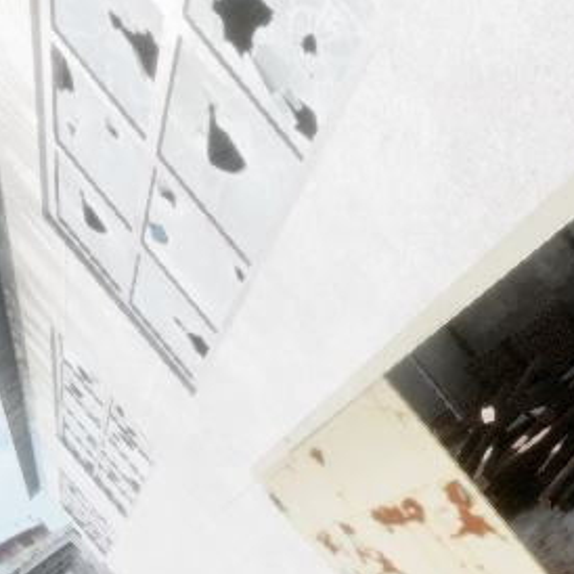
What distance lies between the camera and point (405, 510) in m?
4.16

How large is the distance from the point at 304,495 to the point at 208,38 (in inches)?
135

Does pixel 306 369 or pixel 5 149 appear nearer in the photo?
pixel 306 369

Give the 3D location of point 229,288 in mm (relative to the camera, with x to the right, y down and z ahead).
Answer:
(-1521, 158, 19994)

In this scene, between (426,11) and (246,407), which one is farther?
(246,407)

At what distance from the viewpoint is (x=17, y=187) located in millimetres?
6720

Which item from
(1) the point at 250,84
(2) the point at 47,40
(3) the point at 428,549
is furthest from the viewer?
(2) the point at 47,40

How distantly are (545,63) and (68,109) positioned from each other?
6.40m

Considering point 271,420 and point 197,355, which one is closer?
point 271,420

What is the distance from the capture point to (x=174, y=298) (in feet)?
53.9

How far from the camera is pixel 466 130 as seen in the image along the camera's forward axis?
243 centimetres

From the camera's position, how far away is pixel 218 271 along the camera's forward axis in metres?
17.2

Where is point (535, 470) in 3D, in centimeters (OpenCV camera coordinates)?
(505, 373, 1266)

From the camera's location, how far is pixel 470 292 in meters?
2.74

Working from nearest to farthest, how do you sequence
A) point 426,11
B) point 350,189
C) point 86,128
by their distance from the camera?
point 426,11 < point 350,189 < point 86,128

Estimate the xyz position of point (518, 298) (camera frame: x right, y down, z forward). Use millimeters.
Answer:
(8832, 467, 24601)

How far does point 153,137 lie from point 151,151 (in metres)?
0.14

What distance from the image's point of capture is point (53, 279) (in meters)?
7.53

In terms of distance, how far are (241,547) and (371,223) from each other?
19.6 ft

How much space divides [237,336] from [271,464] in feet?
4.45

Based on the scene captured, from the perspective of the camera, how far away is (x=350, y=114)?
112 inches

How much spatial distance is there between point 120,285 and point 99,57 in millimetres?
2423

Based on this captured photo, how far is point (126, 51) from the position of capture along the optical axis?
7.63 m
